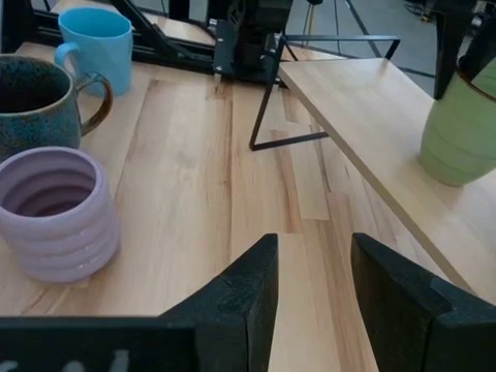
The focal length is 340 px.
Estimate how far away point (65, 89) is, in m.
0.349
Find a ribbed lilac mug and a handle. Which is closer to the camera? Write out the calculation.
Ribbed lilac mug: pixel (44, 199), depth: about 31.6 cm
Handle: pixel (90, 78), depth: about 36.9 cm
Compare the depths: 31.6 < 36.9
Answer: ribbed lilac mug
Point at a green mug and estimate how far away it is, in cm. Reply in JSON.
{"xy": [494, 109], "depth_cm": 26.5}
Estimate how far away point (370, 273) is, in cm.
8.8
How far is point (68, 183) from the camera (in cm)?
31.5
